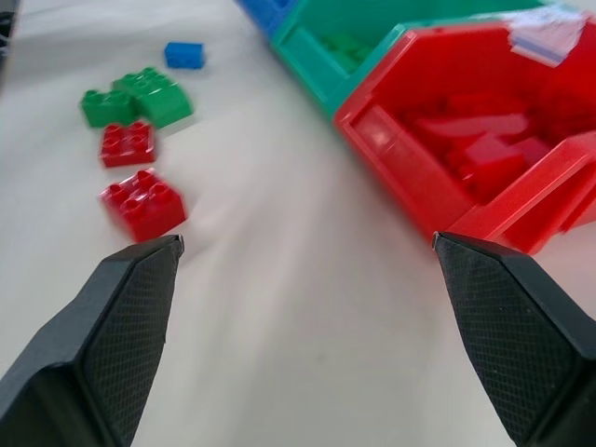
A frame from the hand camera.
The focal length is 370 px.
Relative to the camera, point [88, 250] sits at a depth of 18.4 cm.
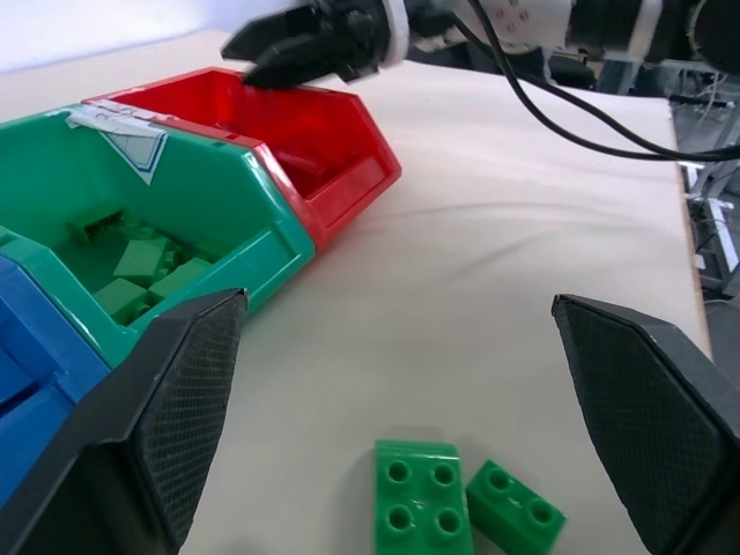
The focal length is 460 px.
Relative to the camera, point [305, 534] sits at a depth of 15.9 cm.
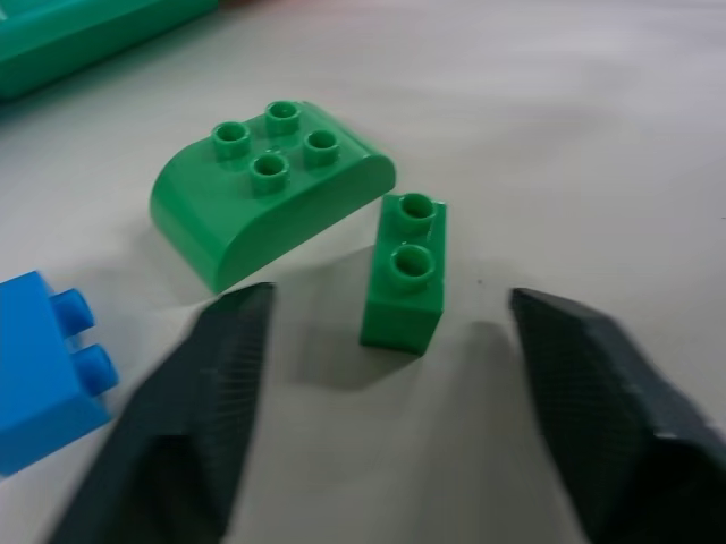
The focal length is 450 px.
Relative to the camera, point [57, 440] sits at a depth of 8.2 cm.
